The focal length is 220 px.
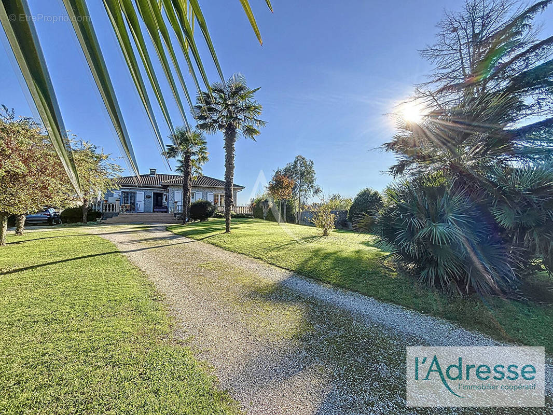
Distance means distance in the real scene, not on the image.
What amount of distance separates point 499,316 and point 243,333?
3.99m

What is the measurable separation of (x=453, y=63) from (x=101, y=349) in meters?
13.3

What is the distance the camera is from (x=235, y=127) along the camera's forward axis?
12047 mm

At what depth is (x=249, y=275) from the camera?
5246 mm

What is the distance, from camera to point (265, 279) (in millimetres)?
5023

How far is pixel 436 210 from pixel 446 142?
1552 mm

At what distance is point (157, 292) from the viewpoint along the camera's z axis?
416 centimetres

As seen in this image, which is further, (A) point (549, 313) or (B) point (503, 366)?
(A) point (549, 313)

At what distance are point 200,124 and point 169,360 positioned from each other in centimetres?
1261

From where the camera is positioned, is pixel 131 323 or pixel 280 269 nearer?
pixel 131 323

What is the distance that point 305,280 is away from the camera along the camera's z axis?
5.00 meters

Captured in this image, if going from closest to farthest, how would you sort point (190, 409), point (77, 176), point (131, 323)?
point (77, 176) < point (190, 409) < point (131, 323)

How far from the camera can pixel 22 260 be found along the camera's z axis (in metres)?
5.68

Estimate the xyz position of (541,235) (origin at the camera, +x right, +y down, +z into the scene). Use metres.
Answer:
(4.38, 0.46, 3.64)

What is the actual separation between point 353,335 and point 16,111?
1184 centimetres

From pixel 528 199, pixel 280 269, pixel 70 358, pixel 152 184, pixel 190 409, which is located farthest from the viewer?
pixel 152 184

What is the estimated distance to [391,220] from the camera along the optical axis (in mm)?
4793

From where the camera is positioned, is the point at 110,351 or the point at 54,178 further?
the point at 54,178

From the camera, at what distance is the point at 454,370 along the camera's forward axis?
7.84ft

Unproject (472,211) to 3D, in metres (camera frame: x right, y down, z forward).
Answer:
(3.60, 0.08, 4.04)

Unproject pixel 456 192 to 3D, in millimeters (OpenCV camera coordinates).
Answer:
(3512, -288, 4281)

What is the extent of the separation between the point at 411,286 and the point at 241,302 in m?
3.41

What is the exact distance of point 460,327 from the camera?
3221 mm
